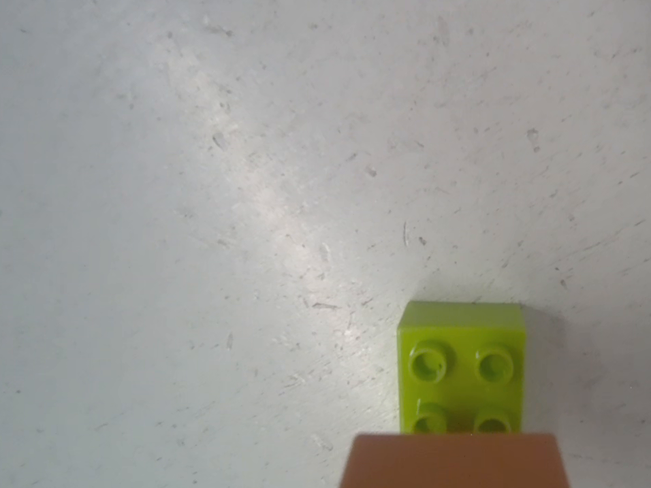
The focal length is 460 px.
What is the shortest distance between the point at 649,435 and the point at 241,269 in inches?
4.81

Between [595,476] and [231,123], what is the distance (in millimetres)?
136

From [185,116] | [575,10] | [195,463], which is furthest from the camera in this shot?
[195,463]

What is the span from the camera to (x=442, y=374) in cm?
9.6

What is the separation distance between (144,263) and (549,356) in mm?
116

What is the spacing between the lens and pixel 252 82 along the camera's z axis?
0.124 m

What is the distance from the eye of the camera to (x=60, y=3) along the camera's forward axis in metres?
0.135

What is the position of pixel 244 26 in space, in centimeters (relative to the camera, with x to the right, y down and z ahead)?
(-1.8, -5.0, 12.2)

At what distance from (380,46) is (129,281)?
0.307 ft

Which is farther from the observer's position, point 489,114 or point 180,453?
point 180,453

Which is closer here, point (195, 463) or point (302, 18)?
point (302, 18)

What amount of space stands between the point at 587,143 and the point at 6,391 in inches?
7.28

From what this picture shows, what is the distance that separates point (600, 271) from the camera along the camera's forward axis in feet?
0.349

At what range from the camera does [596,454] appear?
0.115 m

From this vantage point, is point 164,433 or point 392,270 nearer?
point 392,270

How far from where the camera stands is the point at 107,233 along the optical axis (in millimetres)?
145

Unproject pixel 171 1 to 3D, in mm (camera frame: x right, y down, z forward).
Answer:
(-36, -56, 127)

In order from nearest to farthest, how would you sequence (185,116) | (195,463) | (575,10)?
(575,10)
(185,116)
(195,463)

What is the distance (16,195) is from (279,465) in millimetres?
104

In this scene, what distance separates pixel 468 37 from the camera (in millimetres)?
107

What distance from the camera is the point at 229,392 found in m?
0.144

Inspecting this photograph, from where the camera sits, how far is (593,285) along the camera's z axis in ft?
0.353

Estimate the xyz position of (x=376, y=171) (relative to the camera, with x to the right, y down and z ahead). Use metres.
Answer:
(0.015, -0.017, 0.119)
